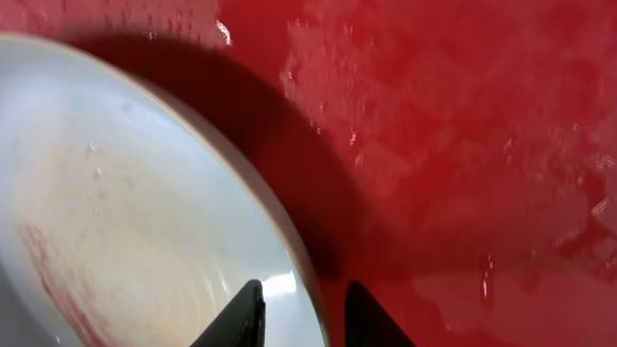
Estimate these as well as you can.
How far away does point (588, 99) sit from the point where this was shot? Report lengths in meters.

0.073 m

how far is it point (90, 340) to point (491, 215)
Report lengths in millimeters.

157 mm

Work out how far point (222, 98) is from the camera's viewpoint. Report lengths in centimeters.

9.8 cm

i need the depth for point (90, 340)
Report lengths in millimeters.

140 mm

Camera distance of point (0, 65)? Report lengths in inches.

4.1 in

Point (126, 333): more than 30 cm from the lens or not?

nope

